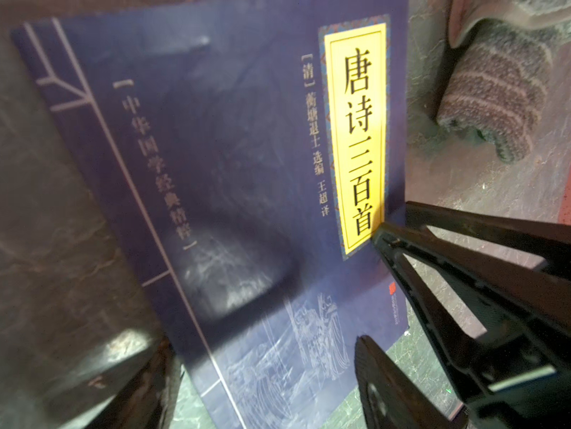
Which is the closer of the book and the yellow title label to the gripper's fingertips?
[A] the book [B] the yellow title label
[A]

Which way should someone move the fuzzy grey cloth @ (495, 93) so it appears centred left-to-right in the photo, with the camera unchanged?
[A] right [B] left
[B]

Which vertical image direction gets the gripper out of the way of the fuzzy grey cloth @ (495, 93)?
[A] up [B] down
[B]

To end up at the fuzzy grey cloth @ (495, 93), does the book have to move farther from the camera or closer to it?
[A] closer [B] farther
[B]

